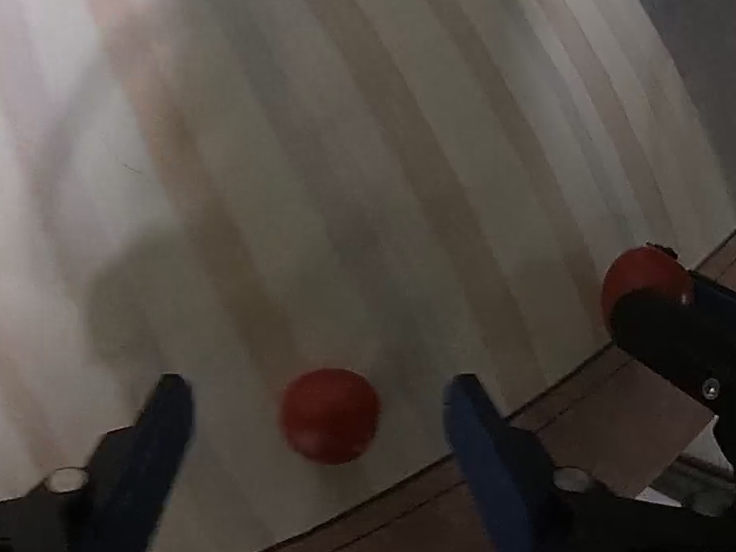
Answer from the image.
Query: Set the gripper width for the small red round fruit at pixel <328, 408>: how wide is it? Tell me briefly.
Result: Probably around 1.1 inches.
